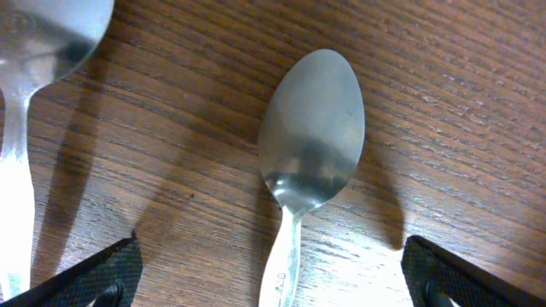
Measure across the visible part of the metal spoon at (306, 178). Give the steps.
Actual size ≈ 2.4 cm
Edges: (264, 178), (349, 178)
Size in pixels = 349 − 264 = 85 px
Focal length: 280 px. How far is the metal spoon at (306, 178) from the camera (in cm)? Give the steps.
Distance from the camera = focal length × actual size / size in pixels = 280 × 2.4 / 85 = 7.9 cm
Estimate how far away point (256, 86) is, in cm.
8.2
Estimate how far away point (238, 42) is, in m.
0.078
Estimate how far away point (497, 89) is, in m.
0.084
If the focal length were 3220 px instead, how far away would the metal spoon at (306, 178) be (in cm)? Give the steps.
Distance from the camera = focal length × actual size / size in pixels = 3220 × 2.4 / 85 = 90.9 cm
